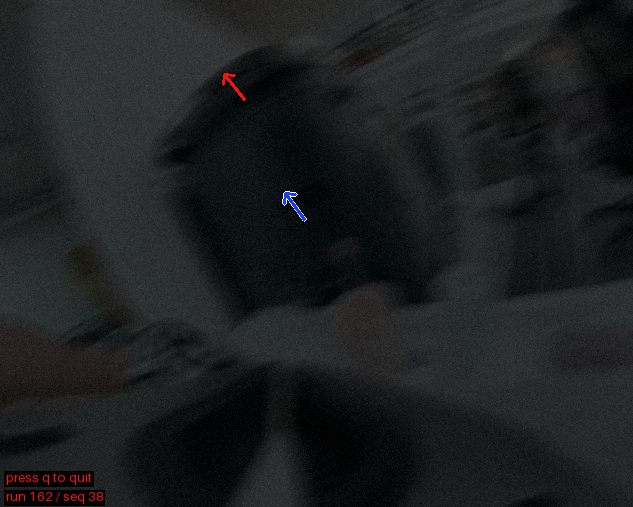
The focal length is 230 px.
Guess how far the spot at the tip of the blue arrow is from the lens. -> 509 millimeters, roughly.
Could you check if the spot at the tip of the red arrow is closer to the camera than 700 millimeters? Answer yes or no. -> yes
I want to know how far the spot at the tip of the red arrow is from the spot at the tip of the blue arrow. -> Estimated: 282 millimeters.
